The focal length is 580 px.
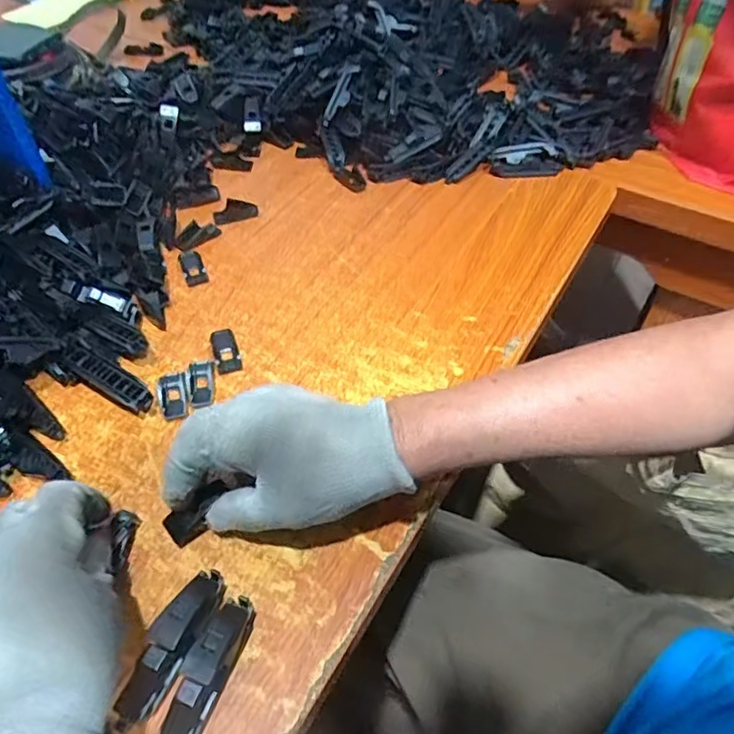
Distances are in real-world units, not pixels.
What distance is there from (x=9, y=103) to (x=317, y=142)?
0.279 meters

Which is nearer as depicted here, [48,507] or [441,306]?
[48,507]

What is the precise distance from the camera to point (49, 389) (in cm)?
42.4

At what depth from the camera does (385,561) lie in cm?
34.2

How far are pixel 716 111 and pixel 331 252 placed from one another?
0.398 metres

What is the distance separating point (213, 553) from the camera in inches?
13.58

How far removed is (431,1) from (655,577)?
78.0 centimetres

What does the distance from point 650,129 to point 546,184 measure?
0.164 metres

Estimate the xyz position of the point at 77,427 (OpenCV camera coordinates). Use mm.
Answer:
(-200, 42, 405)

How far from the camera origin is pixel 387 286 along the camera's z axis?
1.617ft

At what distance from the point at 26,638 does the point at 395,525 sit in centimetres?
19.7

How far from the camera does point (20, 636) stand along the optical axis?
233 mm

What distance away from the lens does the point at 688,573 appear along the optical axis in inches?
18.32

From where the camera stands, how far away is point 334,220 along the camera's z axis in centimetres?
55.3

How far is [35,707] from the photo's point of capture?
222 millimetres

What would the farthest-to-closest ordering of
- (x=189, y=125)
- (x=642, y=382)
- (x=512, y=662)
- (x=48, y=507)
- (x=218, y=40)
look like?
(x=218, y=40) > (x=189, y=125) > (x=512, y=662) > (x=642, y=382) > (x=48, y=507)

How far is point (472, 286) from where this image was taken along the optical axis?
1.612 ft

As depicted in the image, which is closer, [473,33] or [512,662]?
[512,662]

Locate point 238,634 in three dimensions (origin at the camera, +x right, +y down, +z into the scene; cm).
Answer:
(-6.7, 14.0, 30.6)

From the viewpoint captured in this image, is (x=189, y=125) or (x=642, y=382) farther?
(x=189, y=125)

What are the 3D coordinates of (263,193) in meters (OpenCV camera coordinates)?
(-0.103, -0.174, 0.584)

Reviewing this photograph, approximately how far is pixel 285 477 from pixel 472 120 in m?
0.462

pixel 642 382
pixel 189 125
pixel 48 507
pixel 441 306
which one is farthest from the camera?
pixel 189 125
